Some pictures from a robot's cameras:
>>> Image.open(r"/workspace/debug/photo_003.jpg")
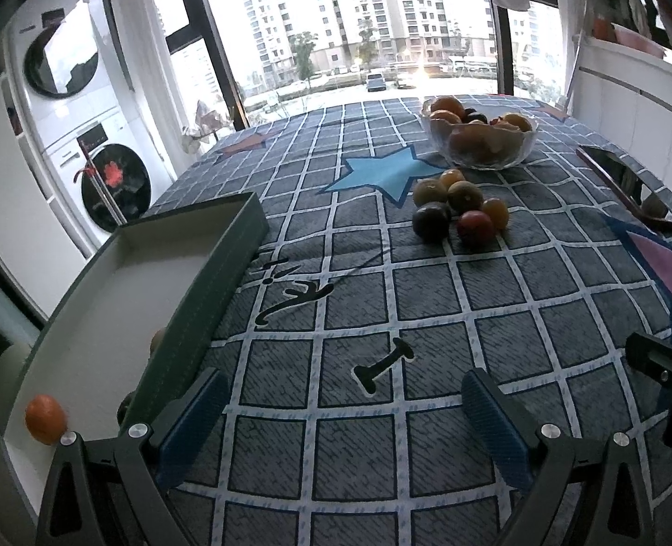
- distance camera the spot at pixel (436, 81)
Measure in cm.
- roughly 171.7 centimetres
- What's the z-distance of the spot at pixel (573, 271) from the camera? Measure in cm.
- roughly 13.3 centimetres
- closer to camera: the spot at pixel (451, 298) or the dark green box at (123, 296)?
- the spot at pixel (451, 298)
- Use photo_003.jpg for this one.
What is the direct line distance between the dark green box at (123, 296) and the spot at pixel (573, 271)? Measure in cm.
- roughly 36.0 centimetres
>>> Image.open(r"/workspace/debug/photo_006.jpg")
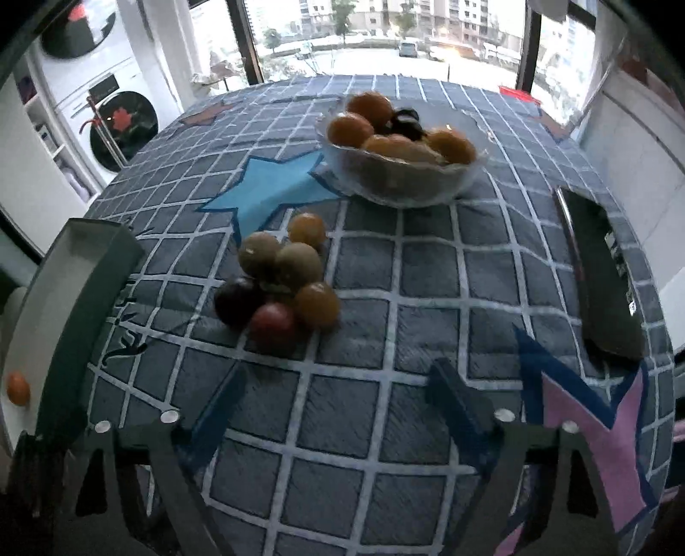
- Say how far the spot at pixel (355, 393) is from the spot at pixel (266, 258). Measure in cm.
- roughly 8.3 centimetres
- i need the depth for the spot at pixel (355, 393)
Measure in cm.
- roughly 11.6 centimetres
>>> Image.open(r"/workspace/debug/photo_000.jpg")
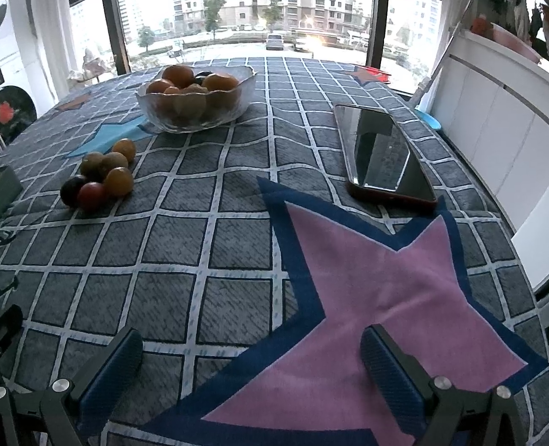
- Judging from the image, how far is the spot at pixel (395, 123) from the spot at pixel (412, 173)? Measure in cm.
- roughly 10.1 centimetres
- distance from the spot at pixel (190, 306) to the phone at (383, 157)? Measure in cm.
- roughly 18.8 centimetres
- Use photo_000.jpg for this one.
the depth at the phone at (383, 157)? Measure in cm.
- roughly 20.5 centimetres
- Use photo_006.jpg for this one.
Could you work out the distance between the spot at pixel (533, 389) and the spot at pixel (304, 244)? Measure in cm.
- roughly 14.6 centimetres
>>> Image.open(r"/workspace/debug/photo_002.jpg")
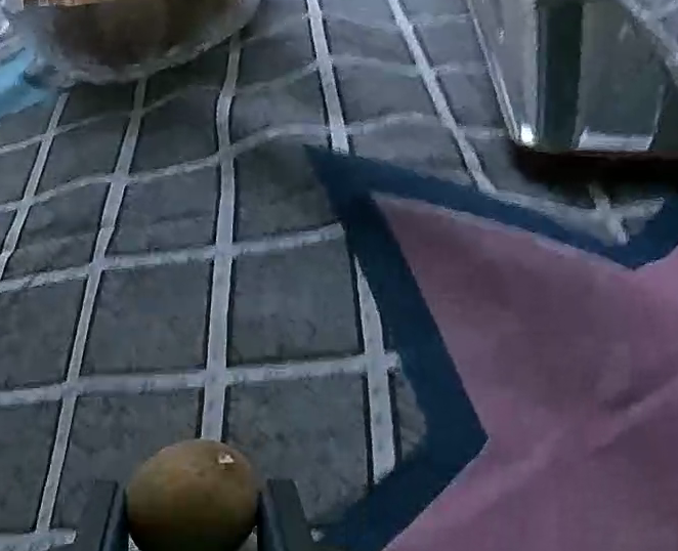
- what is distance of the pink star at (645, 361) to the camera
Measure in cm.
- roughly 13.7 centimetres
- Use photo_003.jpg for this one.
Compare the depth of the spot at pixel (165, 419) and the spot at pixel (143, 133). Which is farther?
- the spot at pixel (143, 133)
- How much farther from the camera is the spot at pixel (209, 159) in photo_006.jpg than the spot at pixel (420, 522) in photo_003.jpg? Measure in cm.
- 17.8 centimetres
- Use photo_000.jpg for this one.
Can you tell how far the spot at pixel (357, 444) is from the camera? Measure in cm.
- roughly 7.4 centimetres
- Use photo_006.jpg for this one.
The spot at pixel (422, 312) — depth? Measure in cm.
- roughly 13.2 centimetres
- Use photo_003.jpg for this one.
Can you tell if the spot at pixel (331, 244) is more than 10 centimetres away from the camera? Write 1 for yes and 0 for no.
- 1
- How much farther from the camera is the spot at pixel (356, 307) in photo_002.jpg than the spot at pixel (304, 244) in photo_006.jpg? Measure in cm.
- 2.1 centimetres
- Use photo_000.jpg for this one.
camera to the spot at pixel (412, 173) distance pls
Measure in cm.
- roughly 19.2 centimetres
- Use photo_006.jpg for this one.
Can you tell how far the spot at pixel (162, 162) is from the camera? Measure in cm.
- roughly 28.1 centimetres
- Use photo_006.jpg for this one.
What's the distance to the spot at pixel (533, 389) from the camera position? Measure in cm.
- roughly 10.0 centimetres
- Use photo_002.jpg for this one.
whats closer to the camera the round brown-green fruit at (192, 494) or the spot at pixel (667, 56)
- the round brown-green fruit at (192, 494)
